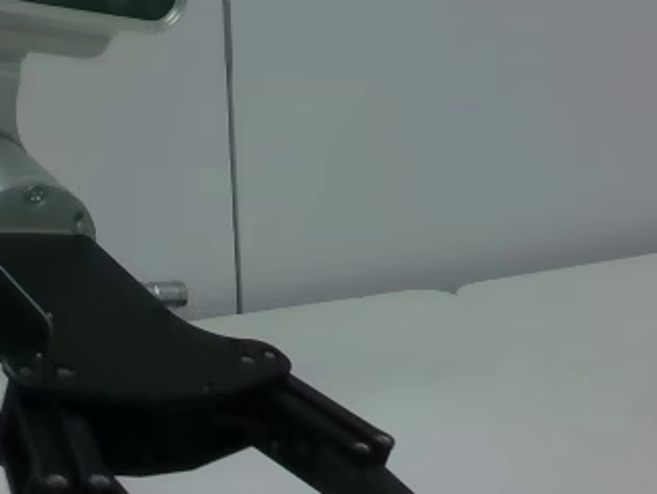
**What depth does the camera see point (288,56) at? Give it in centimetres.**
Around 86.8 centimetres.

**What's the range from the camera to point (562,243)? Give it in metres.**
Roughly 0.997 metres from the viewpoint.

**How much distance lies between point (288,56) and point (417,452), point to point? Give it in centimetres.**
~32.3 centimetres

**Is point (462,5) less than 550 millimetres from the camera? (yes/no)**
no

